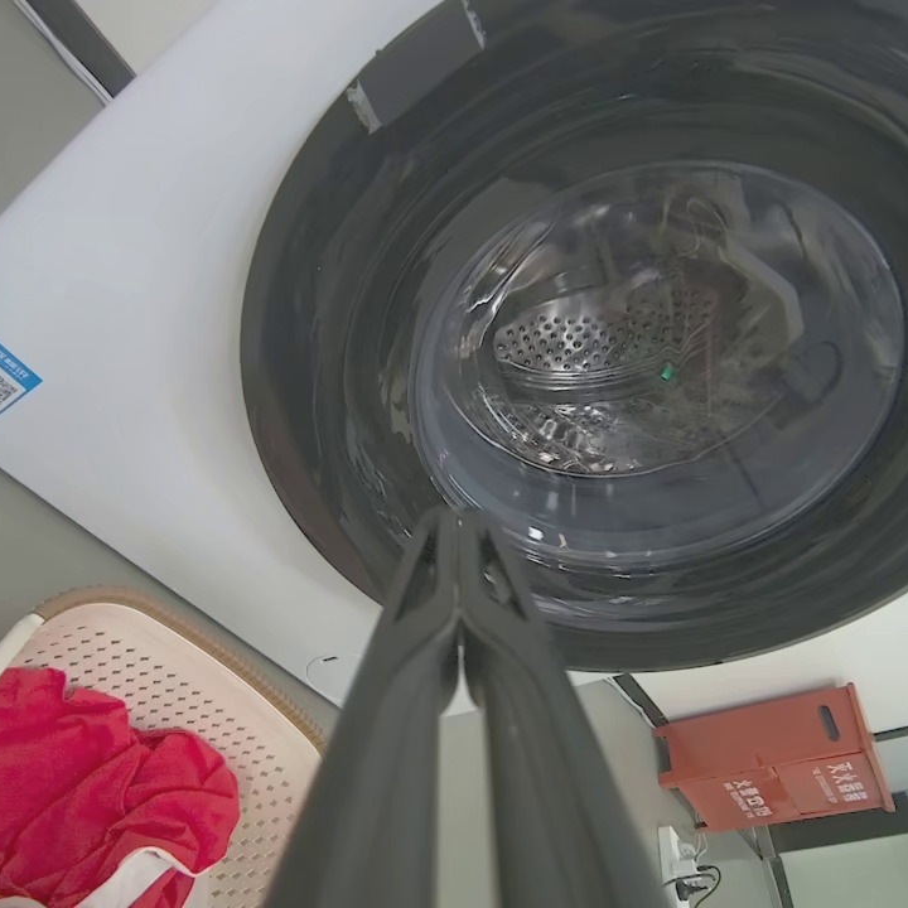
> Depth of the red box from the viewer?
129cm.
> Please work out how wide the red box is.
45cm.
